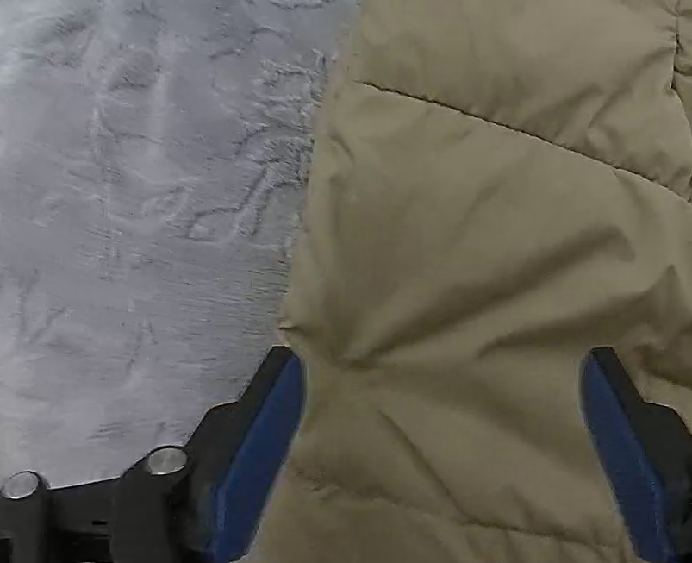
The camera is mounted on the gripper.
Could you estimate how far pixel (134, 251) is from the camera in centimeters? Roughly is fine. 19
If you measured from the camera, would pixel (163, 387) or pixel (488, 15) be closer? pixel (488, 15)
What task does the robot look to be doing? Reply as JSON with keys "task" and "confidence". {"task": "handling or folding a padded fabric item", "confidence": "medium"}
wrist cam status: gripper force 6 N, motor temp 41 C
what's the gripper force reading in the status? 6 N
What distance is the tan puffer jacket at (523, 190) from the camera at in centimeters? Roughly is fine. 15
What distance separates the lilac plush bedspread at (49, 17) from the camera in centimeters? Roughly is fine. 19
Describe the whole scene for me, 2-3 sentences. A tan, quilted, padded item with stitched seams and creases fills the middle and right of the view. It lies on a soft, pale greyish-lilac plush fabric, visible on the left. Two black gripper fingers with blue inner pads reach in from the bottom corners, spread apart.
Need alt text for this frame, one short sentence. Open gripper fingers over a tan quilted item lying on a pale fuzzy fabric.
